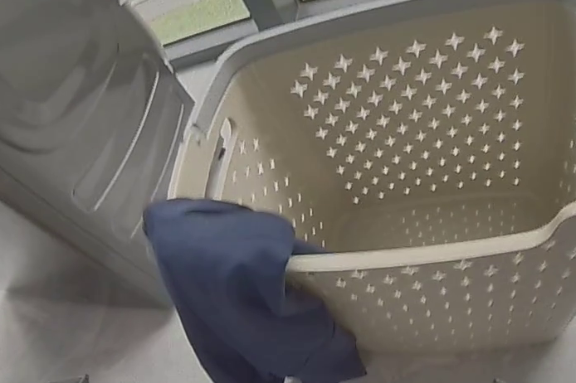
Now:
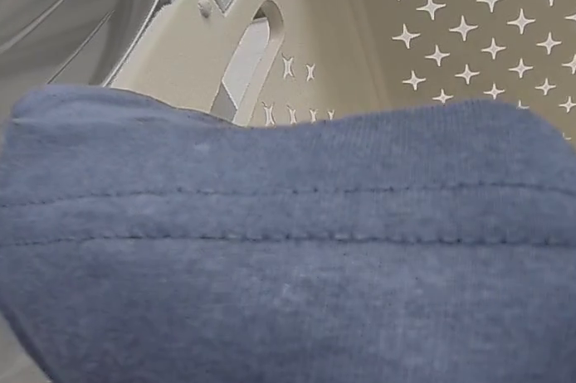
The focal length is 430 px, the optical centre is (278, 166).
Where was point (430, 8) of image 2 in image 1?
[321, 98]
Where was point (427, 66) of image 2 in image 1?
[328, 126]
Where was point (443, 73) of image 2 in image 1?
[337, 128]
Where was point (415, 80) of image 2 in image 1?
[323, 133]
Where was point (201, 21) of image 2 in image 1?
[197, 147]
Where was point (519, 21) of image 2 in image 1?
[374, 98]
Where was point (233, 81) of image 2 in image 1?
[214, 165]
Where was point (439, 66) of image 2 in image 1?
[334, 125]
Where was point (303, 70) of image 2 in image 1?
[251, 144]
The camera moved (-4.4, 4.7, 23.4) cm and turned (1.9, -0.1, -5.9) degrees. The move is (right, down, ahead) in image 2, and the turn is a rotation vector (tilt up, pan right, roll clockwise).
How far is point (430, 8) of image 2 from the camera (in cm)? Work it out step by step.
Match in image 1: (321, 98)
Lens distortion: too large to triangulate
Depth: about 26.9 cm
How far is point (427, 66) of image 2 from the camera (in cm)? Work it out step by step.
Match in image 1: (328, 126)
Lens distortion: too large to triangulate
Depth: about 30.5 cm
